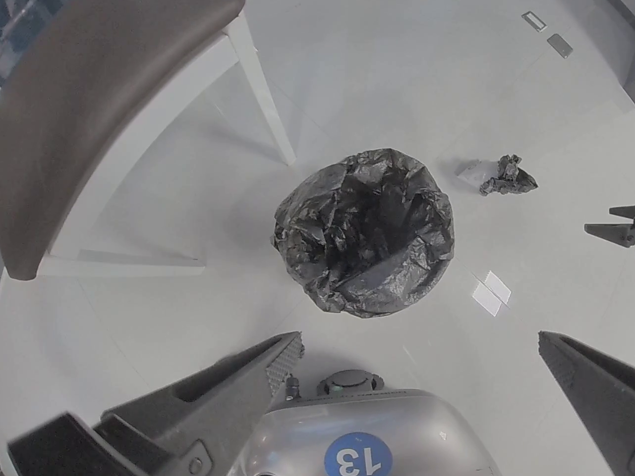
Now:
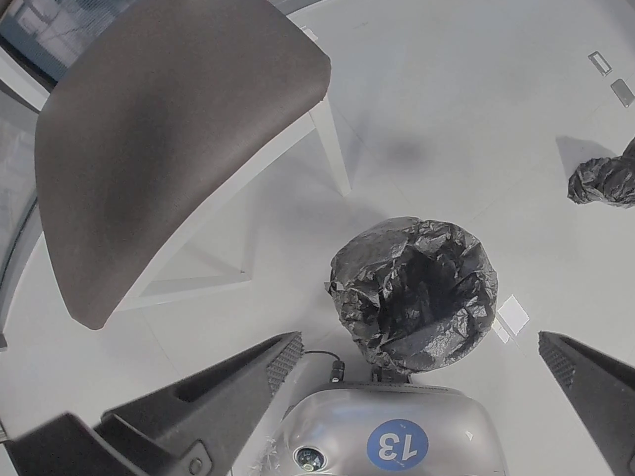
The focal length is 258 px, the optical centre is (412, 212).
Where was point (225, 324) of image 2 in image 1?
[185, 320]
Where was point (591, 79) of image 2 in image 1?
[526, 35]
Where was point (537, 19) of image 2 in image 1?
out of view
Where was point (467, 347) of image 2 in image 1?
[431, 281]
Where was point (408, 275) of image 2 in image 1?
[361, 224]
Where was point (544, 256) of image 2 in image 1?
[504, 201]
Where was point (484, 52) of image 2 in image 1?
[416, 19]
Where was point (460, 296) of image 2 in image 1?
[414, 227]
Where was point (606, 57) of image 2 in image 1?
[540, 16]
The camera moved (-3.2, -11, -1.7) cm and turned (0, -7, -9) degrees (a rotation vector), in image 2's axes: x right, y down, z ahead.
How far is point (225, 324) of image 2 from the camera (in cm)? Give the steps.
Match in image 1: (185, 320)
Lens distortion: too large to triangulate
Depth: about 52.0 cm
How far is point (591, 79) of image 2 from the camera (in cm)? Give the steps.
Match in image 1: (526, 35)
Lens distortion: too large to triangulate
Depth: about 85.5 cm
